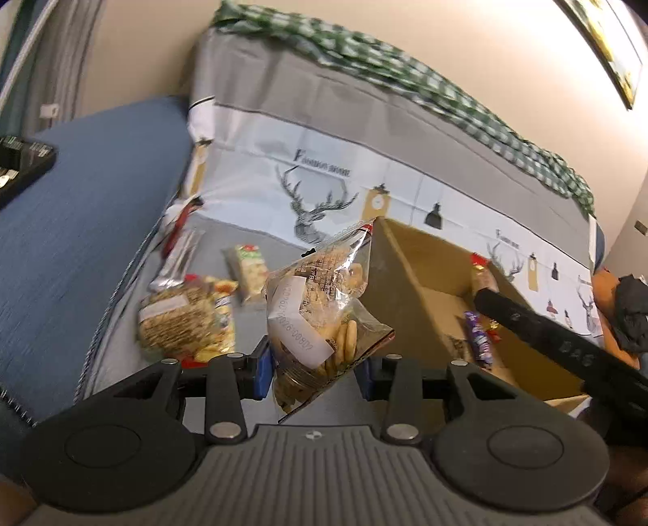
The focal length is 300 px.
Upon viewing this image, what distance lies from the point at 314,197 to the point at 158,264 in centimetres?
37.9

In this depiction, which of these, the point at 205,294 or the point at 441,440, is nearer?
the point at 441,440

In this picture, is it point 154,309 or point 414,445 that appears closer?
point 414,445

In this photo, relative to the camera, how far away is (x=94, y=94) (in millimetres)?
594

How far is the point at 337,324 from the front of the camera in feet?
0.422

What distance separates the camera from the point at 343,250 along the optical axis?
0.143 metres

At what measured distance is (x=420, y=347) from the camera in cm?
27.3

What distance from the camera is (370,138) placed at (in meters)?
0.633

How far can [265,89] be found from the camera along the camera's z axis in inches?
21.45

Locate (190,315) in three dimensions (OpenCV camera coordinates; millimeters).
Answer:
(-120, 43, 268)

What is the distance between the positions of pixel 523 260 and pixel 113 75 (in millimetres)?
1367

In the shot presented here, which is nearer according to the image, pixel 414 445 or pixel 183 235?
pixel 414 445

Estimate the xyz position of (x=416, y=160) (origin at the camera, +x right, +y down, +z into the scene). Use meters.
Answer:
(0.246, -0.267, 0.672)

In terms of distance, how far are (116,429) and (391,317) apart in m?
0.318

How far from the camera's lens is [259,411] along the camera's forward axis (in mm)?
256

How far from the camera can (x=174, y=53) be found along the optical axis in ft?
1.946

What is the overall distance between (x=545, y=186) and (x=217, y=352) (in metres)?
1.114

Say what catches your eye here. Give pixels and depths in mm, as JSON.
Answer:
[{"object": "open cardboard box", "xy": [409, 283], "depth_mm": 321}, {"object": "green-topped pack", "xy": [251, 271], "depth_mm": 391}, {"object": "large yellow packet", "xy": [187, 320], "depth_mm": 263}, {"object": "blue cushion", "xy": [81, 242], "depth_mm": 170}, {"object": "silver bar", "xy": [178, 258], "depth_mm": 377}, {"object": "folded deer-print quilt", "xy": [364, 161], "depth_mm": 646}]
